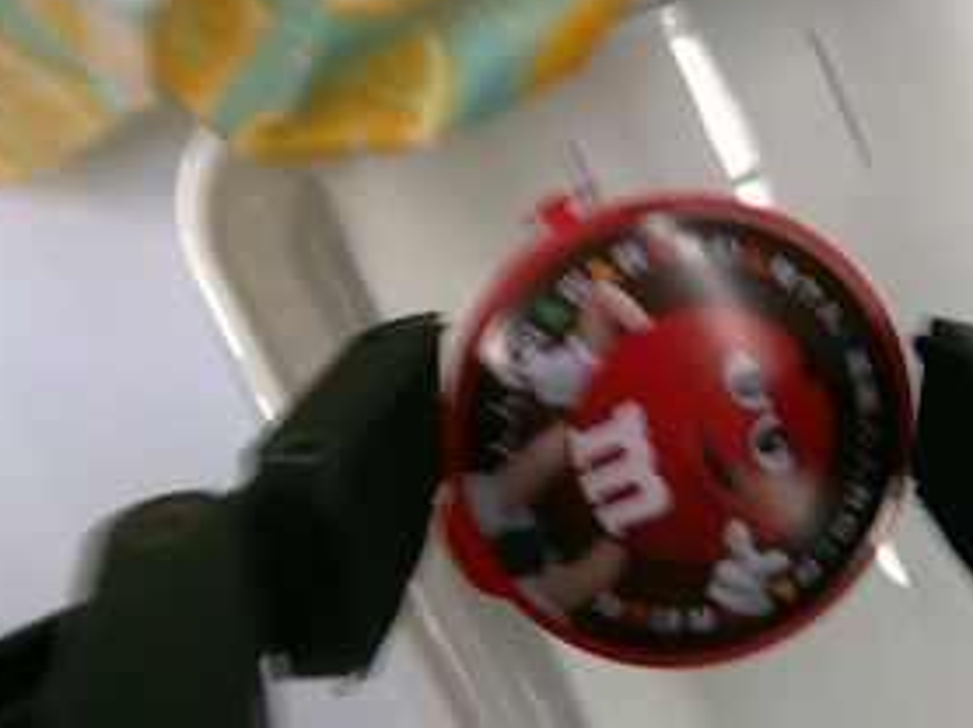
Need depth of the cartoon lid at (680, 425) from the camera.
Options: 6 centimetres | 10 centimetres | 15 centimetres
10 centimetres
How wide does the cartoon lid at (680, 425) measure?
Options: 3 centimetres | 5 centimetres | 9 centimetres | 2 centimetres
5 centimetres
